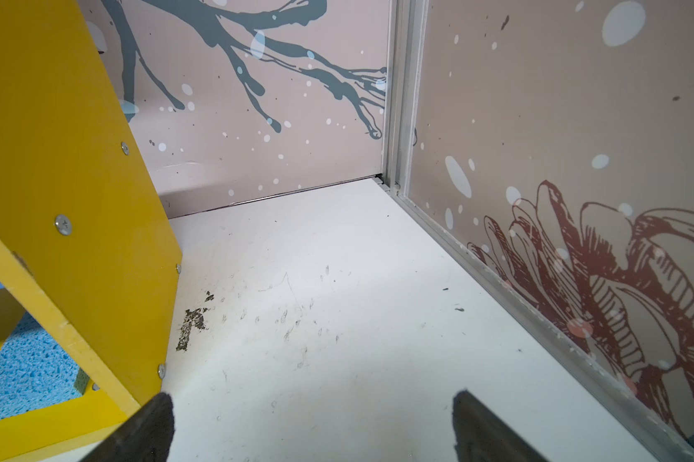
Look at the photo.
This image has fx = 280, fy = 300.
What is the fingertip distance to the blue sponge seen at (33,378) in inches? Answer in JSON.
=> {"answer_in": 9.6}
